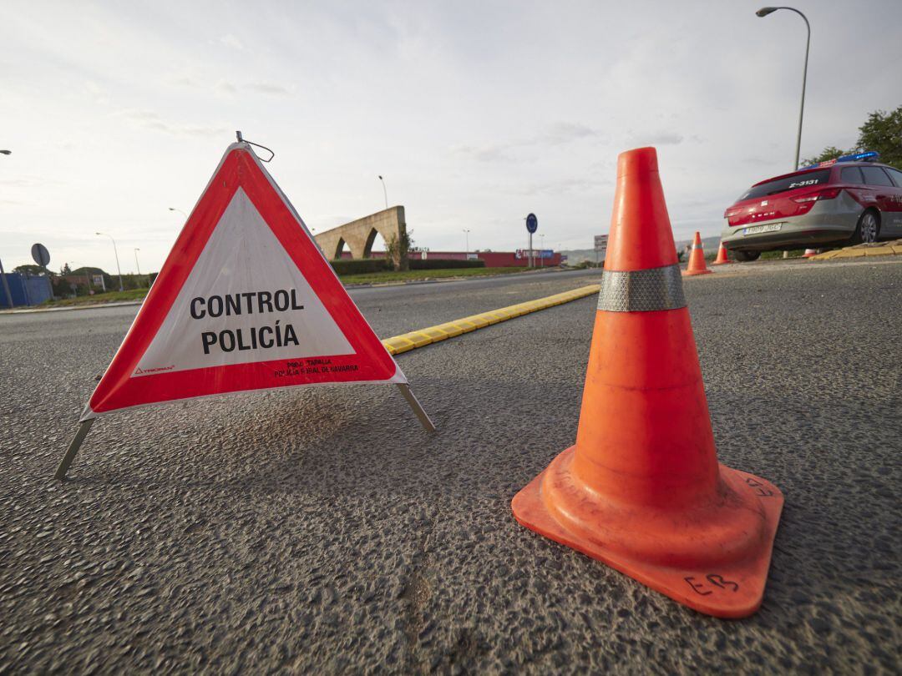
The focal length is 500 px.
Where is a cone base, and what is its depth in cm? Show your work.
Position in the image: (676, 582)
Edge pixels: (516, 517), (765, 571)
Span in the image = √((765 - 516)² + (571 - 517)²) = 255 px
True span ≈ 28.2 cm
Distance = focal length × true span / span in the image = 500 × 28.2 / 255 = 55.3 cm
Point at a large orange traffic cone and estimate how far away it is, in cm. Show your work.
Position in the image: (652, 432)
Edge pixels: (620, 158), (681, 602)
Span in the image = √((681 - 620)² + (602 - 158)²) = 448 px
True span ≈ 57.8 cm
Distance = focal length × true span / span in the image = 500 × 57.8 / 448 = 64.5 cm
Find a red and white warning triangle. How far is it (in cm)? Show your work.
Position in the image: (240, 305)
Edge pixels: (81, 418), (325, 259)
Span in the image = √((325 - 81)² + (418 - 259)²) = 291 px
True span ≈ 53.5 cm
Distance = focal length × true span / span in the image = 500 × 53.5 / 291 = 91.9 cm
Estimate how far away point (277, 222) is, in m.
0.935
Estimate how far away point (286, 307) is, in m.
0.934
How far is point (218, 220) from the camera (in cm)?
91.1
